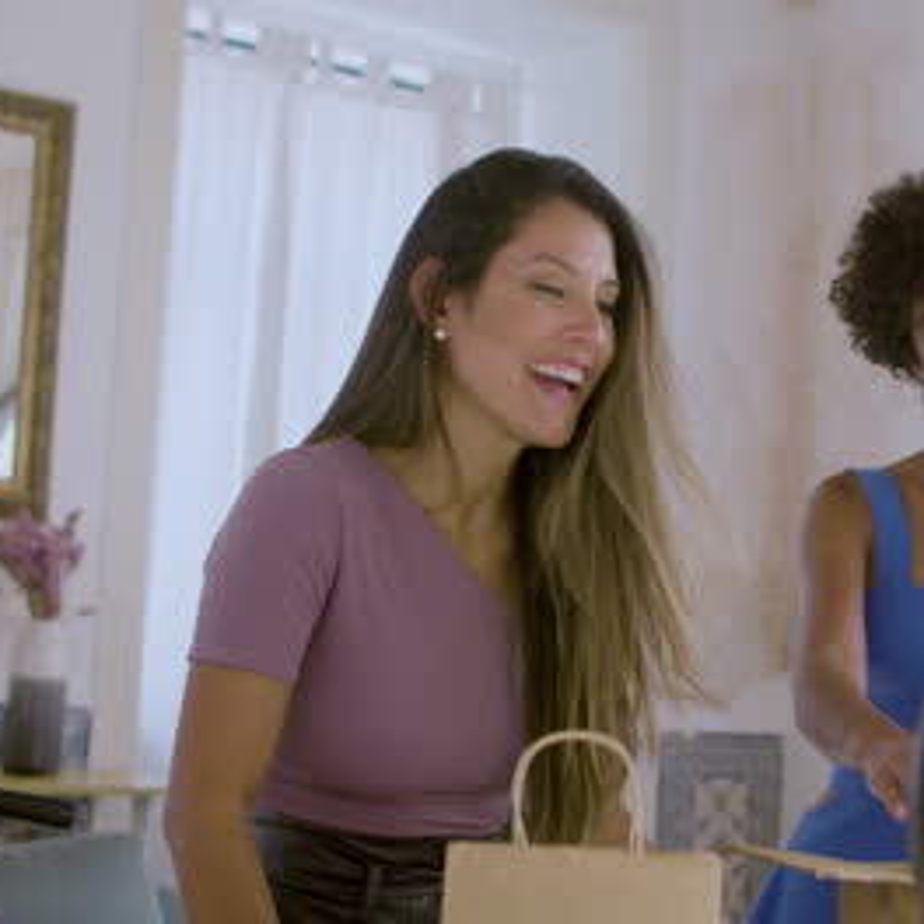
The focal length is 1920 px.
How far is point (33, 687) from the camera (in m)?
3.998
